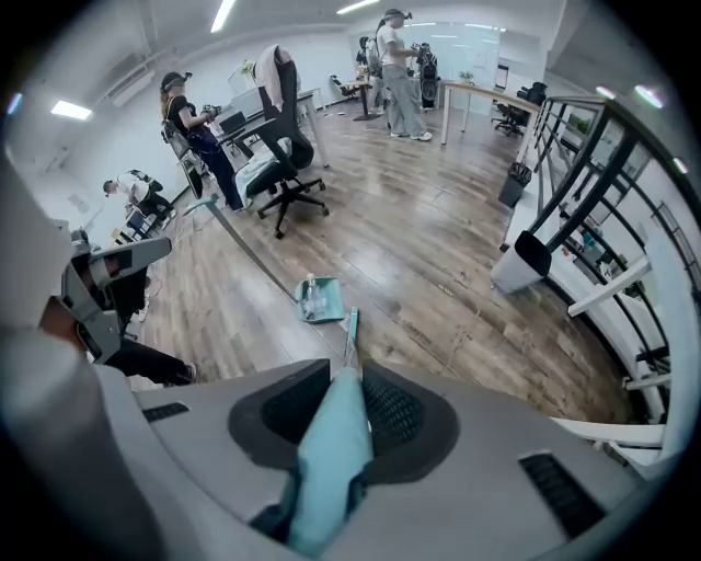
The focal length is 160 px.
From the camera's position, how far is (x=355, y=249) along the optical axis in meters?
1.02

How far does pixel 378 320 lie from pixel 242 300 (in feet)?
2.92

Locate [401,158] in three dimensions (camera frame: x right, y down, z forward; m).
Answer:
(0.554, -1.268, 1.458)

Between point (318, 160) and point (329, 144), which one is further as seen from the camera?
point (329, 144)

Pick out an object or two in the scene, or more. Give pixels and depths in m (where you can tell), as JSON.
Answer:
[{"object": "broom", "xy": [330, 461]}, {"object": "office chair", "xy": [279, 155], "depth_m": 0.754}, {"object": "wooden floor", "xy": [438, 220], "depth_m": 1.008}, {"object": "teal dustpan", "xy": [329, 309], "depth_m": 0.856}, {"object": "white bin", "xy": [525, 262]}]

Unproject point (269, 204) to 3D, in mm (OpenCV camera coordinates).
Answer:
(-673, -644, 1268)

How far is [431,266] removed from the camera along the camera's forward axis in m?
0.87

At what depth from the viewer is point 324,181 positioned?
4.791 feet

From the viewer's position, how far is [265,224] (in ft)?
4.35

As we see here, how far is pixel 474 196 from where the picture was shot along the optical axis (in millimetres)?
1061

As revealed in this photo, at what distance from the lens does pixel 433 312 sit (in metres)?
0.76

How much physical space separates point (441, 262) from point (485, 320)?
0.39 m

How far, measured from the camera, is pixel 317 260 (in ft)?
3.38

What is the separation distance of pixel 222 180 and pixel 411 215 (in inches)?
70.14

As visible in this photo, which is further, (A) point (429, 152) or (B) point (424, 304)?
(A) point (429, 152)

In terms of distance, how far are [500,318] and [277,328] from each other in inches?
47.50

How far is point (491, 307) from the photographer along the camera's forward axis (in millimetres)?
704
